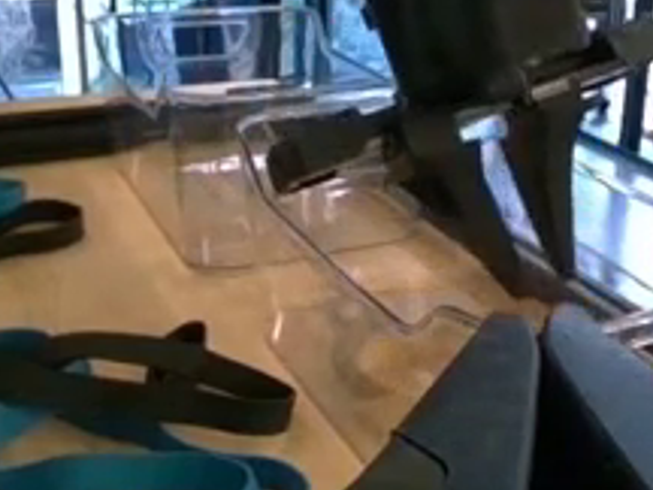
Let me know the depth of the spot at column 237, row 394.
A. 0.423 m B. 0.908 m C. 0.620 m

A

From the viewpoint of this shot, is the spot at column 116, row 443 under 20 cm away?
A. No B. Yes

A

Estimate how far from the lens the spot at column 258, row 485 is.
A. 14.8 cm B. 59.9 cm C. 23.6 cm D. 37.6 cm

D

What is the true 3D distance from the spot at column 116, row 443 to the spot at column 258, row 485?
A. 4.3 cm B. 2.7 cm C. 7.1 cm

C

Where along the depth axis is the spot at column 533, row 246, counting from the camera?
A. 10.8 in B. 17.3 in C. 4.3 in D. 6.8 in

B

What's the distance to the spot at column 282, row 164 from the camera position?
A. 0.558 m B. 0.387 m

B

